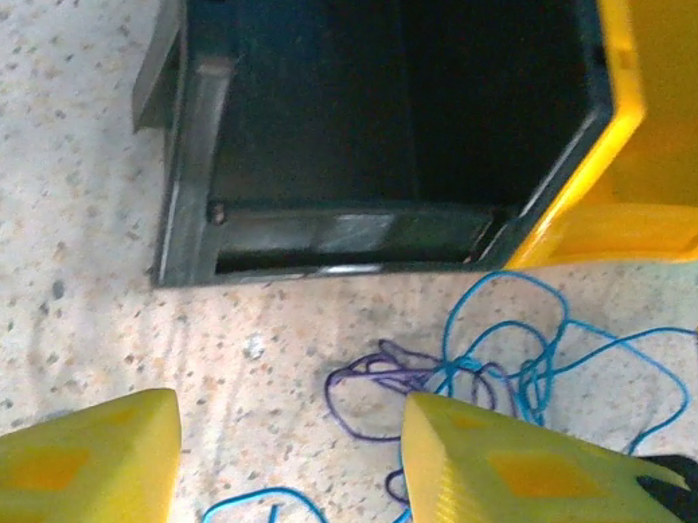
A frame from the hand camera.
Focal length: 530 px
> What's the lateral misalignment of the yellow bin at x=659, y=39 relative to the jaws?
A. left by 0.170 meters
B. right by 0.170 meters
B
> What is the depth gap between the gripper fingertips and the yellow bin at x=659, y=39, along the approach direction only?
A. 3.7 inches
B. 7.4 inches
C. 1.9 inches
B
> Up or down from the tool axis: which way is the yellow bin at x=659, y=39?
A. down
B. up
B
